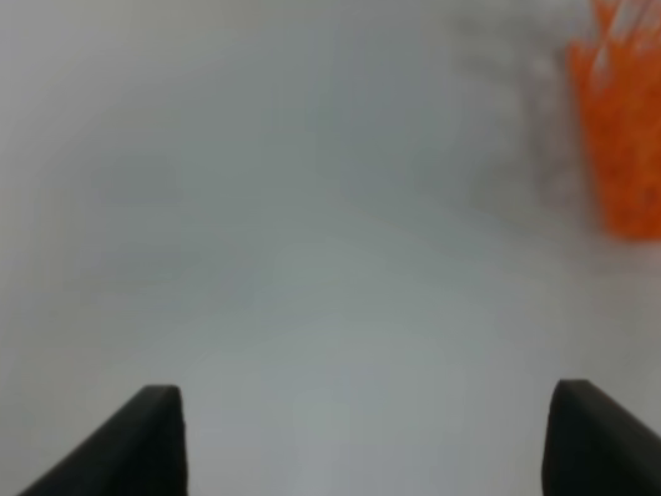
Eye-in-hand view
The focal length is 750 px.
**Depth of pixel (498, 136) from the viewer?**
roughly 391 millimetres

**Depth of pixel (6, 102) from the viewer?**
roughly 405 millimetres

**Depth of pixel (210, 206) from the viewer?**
roughly 374 millimetres

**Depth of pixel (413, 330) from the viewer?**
roughly 341 millimetres

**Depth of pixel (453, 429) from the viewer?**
roughly 320 millimetres

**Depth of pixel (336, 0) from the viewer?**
roughly 433 millimetres

